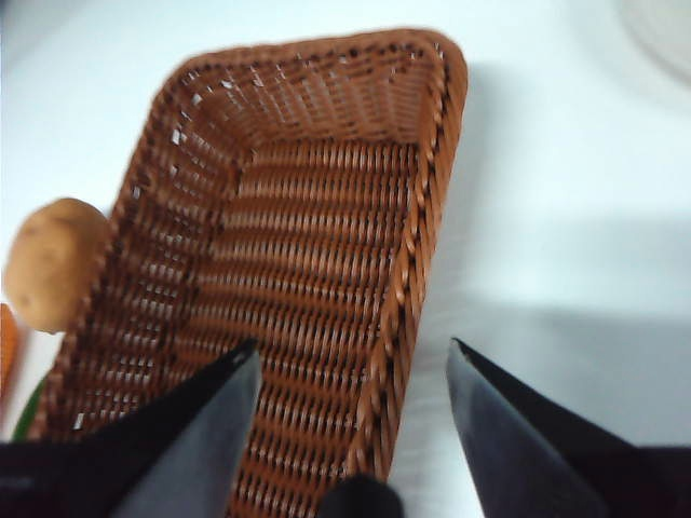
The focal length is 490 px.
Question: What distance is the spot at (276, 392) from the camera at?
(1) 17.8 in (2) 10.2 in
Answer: (2)

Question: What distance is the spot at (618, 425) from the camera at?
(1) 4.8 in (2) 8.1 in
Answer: (2)

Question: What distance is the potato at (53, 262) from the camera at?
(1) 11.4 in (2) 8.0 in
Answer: (1)

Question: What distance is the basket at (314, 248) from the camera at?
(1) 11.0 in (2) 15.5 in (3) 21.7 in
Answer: (1)

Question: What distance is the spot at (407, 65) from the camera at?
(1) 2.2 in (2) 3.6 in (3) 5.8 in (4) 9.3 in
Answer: (4)

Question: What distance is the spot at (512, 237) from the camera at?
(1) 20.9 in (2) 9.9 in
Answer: (2)

